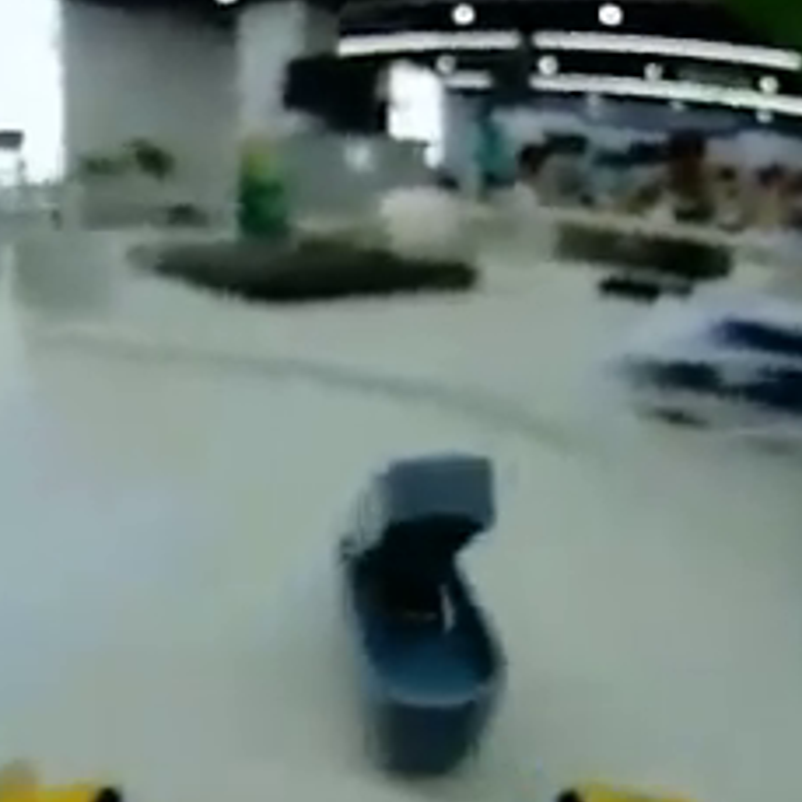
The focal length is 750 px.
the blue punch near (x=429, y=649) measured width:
26 millimeters
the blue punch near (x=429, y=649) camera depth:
139 millimeters
